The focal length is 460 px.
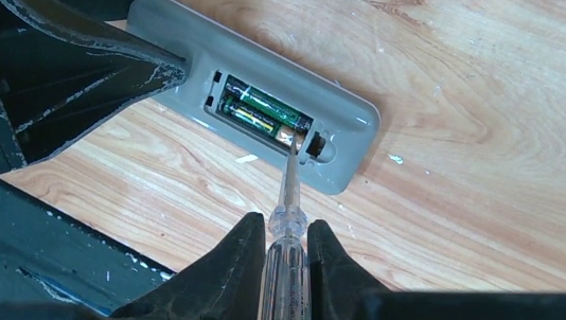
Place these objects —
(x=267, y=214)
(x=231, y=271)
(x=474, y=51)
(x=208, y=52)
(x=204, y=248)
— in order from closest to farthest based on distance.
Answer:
(x=231, y=271)
(x=474, y=51)
(x=208, y=52)
(x=267, y=214)
(x=204, y=248)

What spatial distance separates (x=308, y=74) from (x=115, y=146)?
0.450 feet

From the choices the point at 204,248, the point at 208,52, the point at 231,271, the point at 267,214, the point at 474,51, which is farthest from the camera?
the point at 204,248

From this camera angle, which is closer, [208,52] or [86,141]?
[208,52]

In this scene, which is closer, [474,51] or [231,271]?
[231,271]

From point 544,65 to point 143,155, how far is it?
0.215 metres

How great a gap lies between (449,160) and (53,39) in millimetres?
169

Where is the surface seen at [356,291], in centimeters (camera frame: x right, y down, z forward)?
(1.4, 2.4, 8.3)

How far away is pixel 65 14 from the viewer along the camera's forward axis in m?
0.148

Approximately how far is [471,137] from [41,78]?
175mm

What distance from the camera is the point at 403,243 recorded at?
23.5 centimetres

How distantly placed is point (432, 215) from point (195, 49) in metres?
0.140

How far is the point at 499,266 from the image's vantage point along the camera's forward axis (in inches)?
8.70

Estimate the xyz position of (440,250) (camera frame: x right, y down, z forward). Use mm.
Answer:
(81, 47, 229)

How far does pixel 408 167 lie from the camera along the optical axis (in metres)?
0.219

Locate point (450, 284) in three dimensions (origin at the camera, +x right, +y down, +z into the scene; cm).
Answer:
(8.9, 6.6, 23.4)

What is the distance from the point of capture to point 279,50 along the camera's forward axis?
0.221 m

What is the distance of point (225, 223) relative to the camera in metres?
0.272

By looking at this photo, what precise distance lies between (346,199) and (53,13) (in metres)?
0.156

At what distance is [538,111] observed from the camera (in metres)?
0.190

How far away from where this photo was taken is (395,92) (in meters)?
0.208

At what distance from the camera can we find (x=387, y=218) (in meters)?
0.233

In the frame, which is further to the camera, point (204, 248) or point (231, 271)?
point (204, 248)
